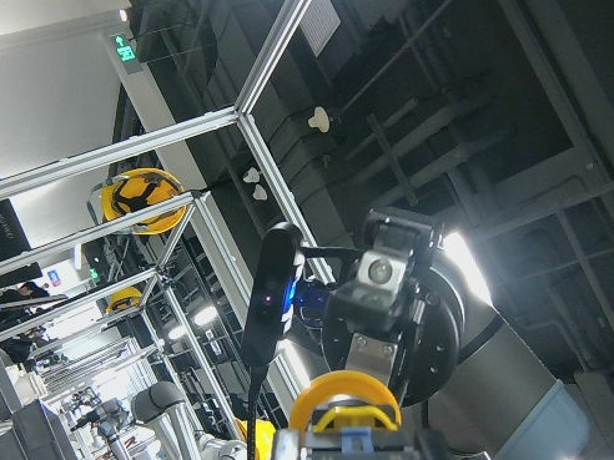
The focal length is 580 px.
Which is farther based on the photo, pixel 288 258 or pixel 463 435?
pixel 463 435

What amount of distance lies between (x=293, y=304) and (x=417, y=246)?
120mm

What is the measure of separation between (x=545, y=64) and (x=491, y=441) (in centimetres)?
252.5

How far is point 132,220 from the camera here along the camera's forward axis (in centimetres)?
167.9

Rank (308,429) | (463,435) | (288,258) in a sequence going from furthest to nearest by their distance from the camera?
(463,435), (288,258), (308,429)

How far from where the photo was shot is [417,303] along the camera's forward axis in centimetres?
26.1

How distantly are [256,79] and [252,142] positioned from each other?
13.5cm

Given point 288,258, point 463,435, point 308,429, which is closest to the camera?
point 308,429

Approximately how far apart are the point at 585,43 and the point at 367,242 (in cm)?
266.0

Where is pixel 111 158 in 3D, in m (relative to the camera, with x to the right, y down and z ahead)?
(-0.411, -0.149, 1.231)

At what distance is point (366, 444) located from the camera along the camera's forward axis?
0.440 feet

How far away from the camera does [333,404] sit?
171mm

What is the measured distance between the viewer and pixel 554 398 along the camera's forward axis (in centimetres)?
41.4

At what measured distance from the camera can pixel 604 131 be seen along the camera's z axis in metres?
2.510

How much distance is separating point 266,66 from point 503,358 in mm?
914

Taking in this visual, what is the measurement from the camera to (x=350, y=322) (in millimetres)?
234

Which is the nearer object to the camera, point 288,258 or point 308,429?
point 308,429

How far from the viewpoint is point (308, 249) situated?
0.338 metres

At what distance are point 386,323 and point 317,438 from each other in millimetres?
88

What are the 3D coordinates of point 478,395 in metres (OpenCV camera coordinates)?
(0.124, 0.120, 0.411)

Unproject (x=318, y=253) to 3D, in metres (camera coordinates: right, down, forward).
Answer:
(0.007, 0.013, 0.324)

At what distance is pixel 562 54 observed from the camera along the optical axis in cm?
255.7
